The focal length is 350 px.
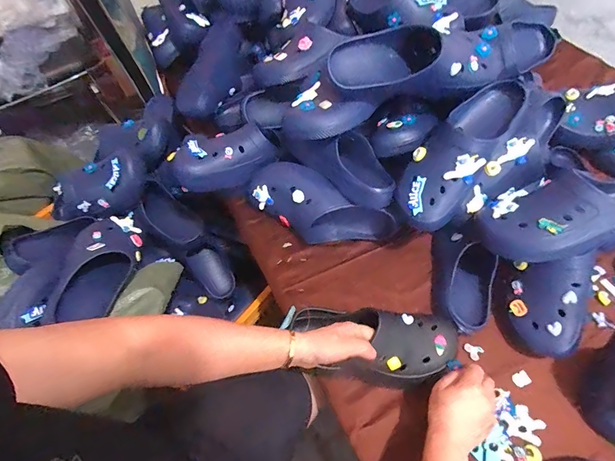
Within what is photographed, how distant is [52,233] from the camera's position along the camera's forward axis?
74.3 cm

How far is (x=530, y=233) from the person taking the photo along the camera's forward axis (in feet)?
1.728

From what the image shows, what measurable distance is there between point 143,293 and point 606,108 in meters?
1.032

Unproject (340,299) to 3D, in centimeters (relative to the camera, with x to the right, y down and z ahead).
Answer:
(6.2, 12.8, 65.7)

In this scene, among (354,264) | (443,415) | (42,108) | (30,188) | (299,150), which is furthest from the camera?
(42,108)

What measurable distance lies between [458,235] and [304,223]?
0.286 m

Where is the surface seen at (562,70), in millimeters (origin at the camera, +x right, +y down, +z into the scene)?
(735, -463, 1015)

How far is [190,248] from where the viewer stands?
0.873 m

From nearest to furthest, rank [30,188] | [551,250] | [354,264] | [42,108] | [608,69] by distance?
[551,250], [354,264], [608,69], [30,188], [42,108]

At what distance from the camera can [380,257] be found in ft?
2.261

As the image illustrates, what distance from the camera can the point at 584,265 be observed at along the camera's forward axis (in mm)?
525

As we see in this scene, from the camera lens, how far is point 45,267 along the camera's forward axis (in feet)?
2.213

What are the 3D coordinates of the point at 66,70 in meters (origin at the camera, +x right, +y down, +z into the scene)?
(-0.904, -0.602, 1.321)

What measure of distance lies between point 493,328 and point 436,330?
138 mm

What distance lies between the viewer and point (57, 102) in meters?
1.731

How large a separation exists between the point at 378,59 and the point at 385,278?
38.3cm

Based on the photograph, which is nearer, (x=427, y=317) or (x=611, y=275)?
(x=427, y=317)

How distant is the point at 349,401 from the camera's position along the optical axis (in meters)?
0.547

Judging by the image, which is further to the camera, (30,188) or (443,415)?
(30,188)

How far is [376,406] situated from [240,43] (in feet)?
2.931

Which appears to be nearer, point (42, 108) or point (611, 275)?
point (611, 275)

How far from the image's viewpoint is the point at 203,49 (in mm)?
943

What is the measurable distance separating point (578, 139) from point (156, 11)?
110.5 cm
